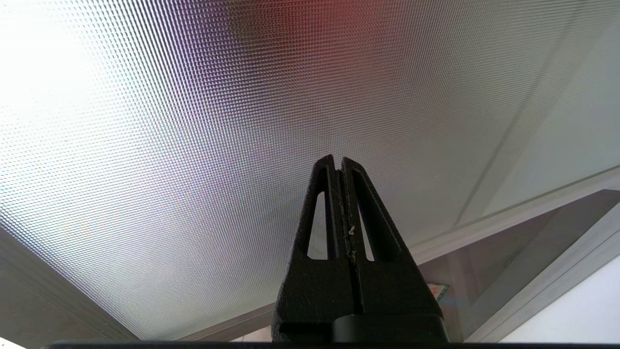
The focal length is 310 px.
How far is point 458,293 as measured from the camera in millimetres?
672

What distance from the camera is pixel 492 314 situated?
0.731m

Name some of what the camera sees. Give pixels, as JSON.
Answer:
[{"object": "textured glass pane", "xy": [194, 120]}]

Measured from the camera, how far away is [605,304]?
0.523 meters

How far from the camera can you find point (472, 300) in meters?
0.698

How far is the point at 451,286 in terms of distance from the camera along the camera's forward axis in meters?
0.647

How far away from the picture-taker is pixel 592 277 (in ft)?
1.817

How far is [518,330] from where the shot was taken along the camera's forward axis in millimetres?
755
